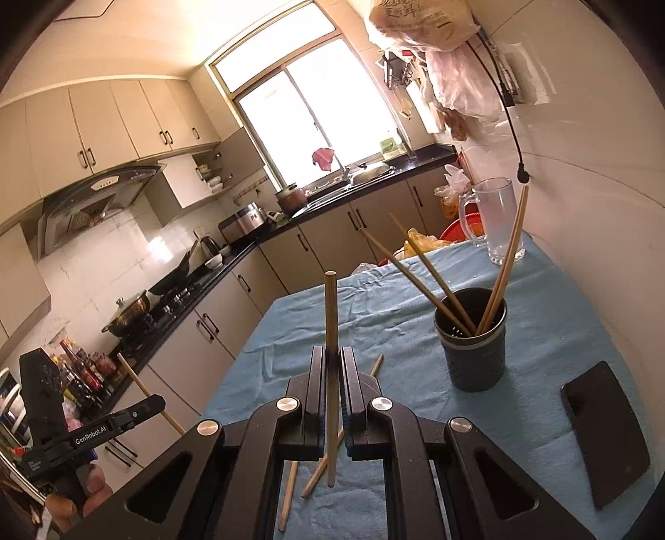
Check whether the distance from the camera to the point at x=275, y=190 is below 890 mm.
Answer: Nope
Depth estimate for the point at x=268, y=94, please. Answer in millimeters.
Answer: Approximately 1699 mm
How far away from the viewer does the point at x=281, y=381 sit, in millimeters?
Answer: Approximately 436 mm
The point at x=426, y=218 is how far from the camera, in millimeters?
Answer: Approximately 1389 mm
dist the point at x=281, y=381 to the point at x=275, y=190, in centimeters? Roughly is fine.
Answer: Approximately 195 cm
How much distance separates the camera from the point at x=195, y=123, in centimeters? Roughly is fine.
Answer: Approximately 163 cm
